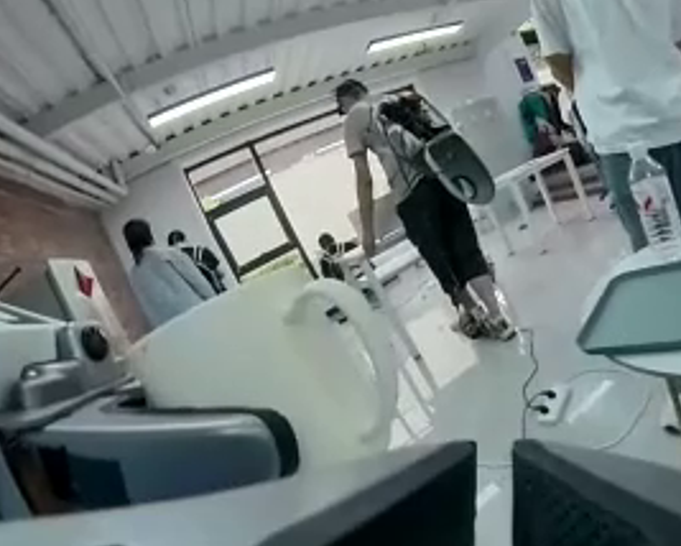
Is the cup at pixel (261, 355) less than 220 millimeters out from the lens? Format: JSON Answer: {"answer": true}
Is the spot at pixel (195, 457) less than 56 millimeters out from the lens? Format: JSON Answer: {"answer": false}
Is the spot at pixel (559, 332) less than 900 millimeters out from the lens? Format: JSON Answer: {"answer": false}
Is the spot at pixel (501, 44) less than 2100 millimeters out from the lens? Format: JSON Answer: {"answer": false}
